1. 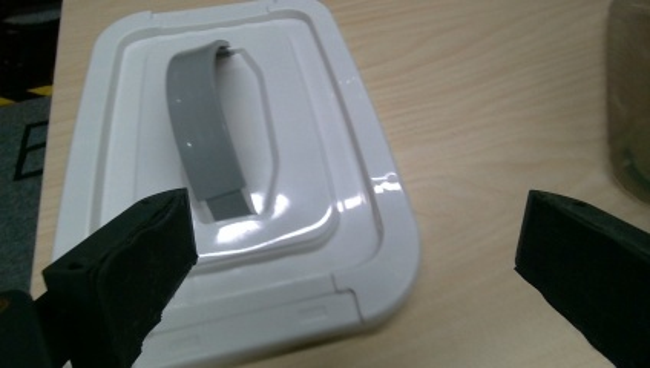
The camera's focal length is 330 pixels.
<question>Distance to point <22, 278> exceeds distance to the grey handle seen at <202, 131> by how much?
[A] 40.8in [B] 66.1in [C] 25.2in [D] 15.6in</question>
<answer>C</answer>
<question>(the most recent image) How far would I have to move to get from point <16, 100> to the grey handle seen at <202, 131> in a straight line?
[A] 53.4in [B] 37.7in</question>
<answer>A</answer>
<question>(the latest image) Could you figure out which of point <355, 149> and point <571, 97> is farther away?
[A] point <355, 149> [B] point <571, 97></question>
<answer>B</answer>
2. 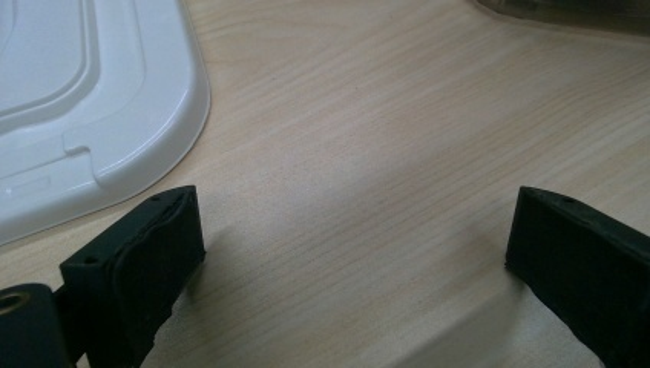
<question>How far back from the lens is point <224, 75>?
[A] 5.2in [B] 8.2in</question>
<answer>A</answer>
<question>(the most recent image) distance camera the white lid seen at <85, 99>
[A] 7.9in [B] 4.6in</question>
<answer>B</answer>
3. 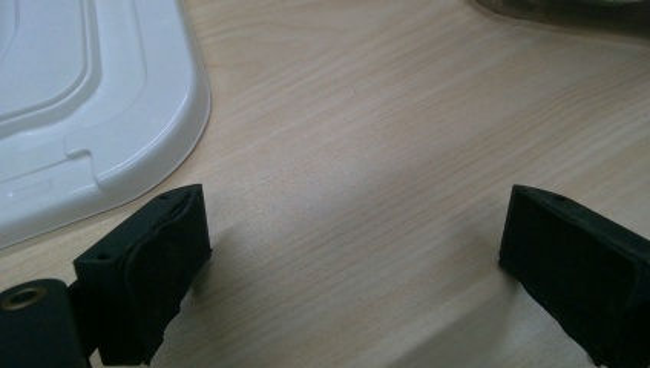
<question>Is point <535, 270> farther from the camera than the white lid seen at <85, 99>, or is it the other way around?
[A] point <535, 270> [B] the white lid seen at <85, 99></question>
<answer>B</answer>
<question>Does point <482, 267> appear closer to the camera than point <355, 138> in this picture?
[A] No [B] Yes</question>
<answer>B</answer>
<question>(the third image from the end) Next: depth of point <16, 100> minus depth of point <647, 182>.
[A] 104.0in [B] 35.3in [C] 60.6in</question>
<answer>B</answer>
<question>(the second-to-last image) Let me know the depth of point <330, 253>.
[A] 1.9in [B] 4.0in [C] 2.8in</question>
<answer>B</answer>
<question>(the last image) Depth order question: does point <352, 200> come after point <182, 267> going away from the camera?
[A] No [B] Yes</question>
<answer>B</answer>
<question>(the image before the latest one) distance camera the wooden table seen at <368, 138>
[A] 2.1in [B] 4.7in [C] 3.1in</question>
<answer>B</answer>
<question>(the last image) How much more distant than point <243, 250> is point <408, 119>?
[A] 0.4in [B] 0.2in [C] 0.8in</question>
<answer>C</answer>
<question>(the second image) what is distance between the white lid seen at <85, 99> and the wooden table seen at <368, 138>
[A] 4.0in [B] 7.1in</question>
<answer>A</answer>
